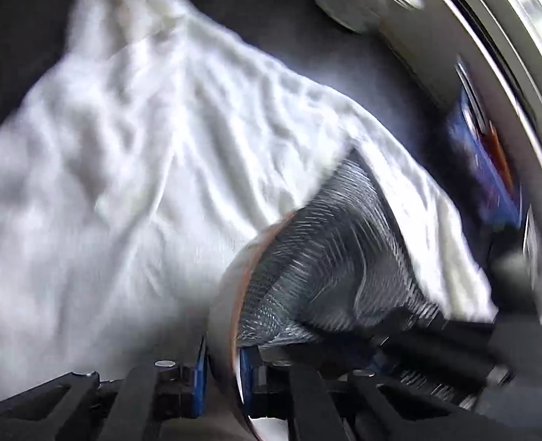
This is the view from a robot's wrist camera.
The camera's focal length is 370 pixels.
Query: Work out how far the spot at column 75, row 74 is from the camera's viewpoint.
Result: The spot at column 75, row 74 sits about 16.9 centimeters away.
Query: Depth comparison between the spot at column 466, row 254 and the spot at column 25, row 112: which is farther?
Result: The spot at column 466, row 254 is further away.
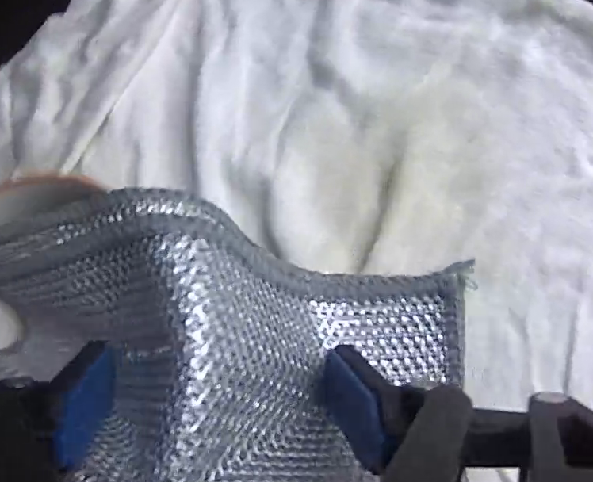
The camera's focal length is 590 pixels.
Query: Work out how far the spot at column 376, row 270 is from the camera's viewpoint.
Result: The spot at column 376, row 270 sits about 18.7 centimeters away.
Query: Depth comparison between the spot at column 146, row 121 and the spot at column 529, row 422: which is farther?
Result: The spot at column 146, row 121 is further away.
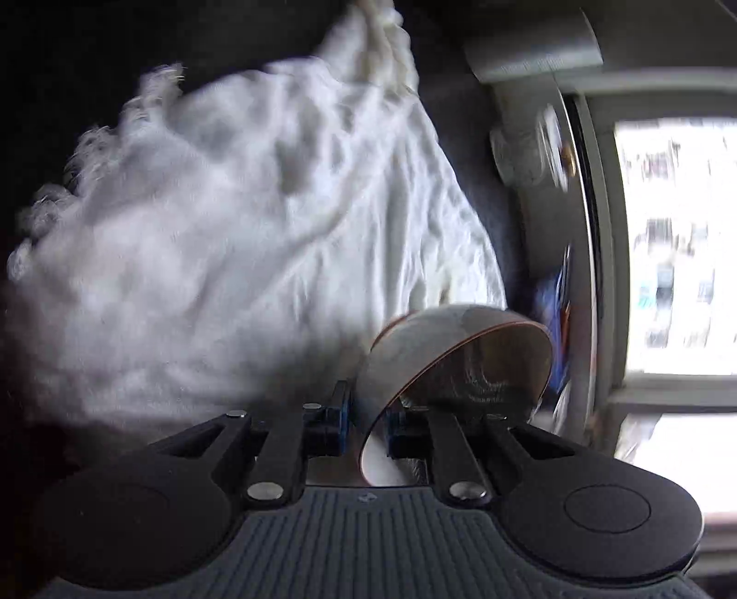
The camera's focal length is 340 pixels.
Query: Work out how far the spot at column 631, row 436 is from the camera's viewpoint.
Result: The spot at column 631, row 436 sits about 52.6 centimeters away.
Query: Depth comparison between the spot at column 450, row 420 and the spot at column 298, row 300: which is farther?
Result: The spot at column 298, row 300 is further away.
